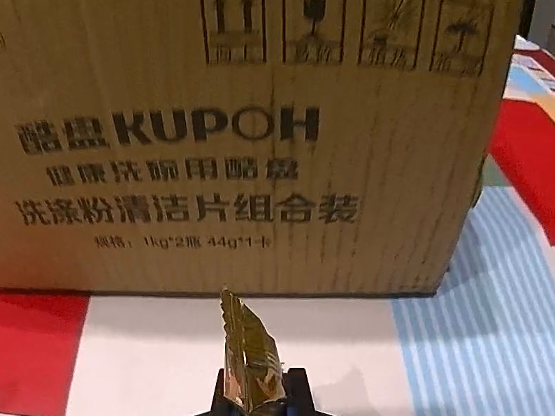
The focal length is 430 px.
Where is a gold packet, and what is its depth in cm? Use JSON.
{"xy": [254, 370], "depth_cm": 10.0}
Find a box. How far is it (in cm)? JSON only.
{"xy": [198, 118], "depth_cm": 14.2}
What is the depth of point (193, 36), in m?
0.119
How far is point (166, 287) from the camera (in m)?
0.215
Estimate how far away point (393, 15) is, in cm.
11.0
